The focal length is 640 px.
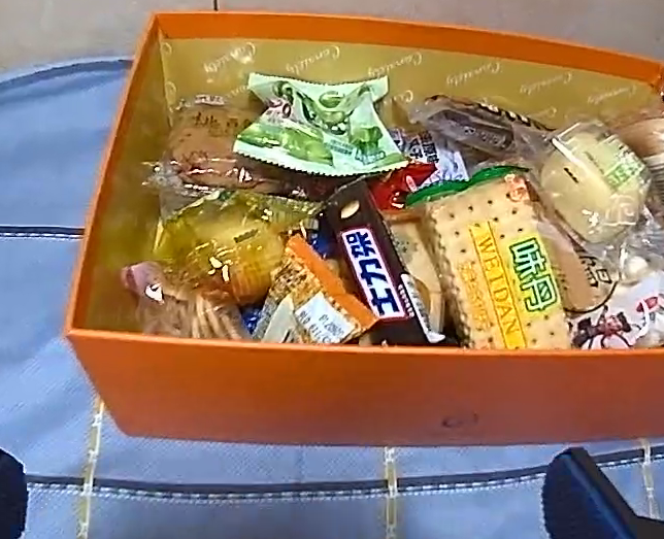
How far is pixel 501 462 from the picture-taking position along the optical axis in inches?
12.66

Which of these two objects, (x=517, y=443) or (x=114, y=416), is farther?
(x=517, y=443)

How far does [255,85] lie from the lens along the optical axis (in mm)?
372

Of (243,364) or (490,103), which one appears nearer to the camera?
(243,364)

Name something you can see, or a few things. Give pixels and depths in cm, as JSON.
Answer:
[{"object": "green packet", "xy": [316, 122], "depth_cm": 34.1}, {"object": "round pale cake", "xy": [589, 177], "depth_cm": 30.3}, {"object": "orange box", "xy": [424, 400], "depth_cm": 26.8}, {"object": "yellow cracker pack", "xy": [497, 261], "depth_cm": 27.3}, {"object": "dark chocolate bar", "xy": [379, 277], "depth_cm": 27.8}]

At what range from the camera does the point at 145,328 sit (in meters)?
0.286

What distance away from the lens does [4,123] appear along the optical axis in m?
0.428

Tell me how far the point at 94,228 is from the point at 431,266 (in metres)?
0.149

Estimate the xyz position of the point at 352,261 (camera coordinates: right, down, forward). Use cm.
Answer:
(0.9, -0.4, 28.4)

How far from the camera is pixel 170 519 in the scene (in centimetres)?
28.8

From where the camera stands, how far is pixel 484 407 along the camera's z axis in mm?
278

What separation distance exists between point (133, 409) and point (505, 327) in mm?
172

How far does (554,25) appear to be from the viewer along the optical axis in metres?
0.430

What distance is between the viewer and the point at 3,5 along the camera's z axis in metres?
0.399

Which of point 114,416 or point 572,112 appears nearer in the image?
point 114,416

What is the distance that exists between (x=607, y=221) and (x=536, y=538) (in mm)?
166

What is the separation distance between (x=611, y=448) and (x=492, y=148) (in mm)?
192

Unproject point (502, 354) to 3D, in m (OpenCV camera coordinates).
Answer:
(0.065, 0.031, 0.233)
